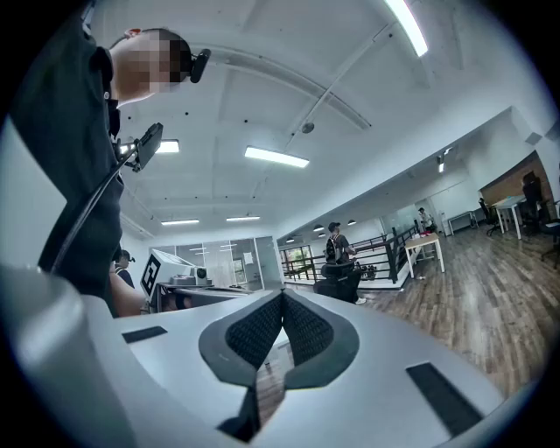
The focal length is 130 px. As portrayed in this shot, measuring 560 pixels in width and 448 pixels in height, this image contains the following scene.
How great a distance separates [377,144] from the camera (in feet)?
7.206

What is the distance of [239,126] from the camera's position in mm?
2146

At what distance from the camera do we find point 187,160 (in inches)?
100.52

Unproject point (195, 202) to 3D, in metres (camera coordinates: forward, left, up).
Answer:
(4.174, 3.072, 0.782)

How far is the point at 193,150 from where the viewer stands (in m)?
2.348

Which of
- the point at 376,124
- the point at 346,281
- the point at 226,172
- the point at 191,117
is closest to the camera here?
the point at 346,281

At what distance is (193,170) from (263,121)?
84.01 inches

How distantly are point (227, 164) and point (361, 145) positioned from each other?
3278 millimetres

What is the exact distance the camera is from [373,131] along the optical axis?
2.186 m

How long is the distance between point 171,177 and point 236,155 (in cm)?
194.8

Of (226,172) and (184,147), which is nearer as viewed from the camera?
(184,147)

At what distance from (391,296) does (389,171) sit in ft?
7.785

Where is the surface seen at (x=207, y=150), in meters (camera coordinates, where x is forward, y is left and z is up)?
(2.488, 1.650, 1.634)

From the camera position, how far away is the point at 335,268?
41.40 inches

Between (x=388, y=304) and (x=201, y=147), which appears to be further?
(x=201, y=147)

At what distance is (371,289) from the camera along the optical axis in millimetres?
2482

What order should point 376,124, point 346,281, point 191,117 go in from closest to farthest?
1. point 346,281
2. point 191,117
3. point 376,124

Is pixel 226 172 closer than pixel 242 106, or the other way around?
pixel 242 106

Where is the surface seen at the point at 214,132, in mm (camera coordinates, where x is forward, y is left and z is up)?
(2124, 1322, 1805)

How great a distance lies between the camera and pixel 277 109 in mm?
1974

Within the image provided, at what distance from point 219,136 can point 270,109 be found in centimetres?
113.4

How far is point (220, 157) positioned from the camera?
2.787 meters

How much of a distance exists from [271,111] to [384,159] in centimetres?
239.2
